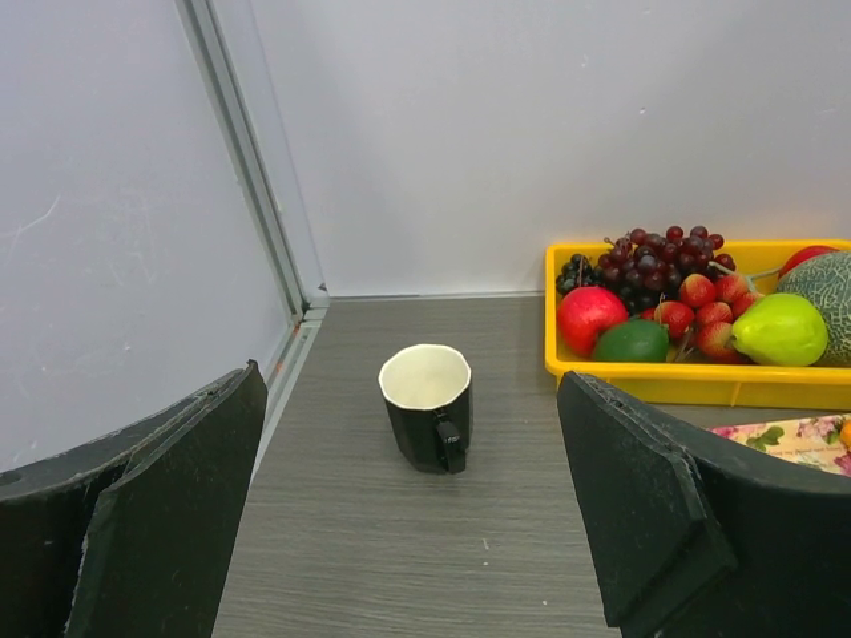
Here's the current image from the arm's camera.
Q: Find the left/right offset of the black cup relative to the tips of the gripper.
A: Right by 0.2 in.
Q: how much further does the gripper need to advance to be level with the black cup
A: Around 7.8 in.
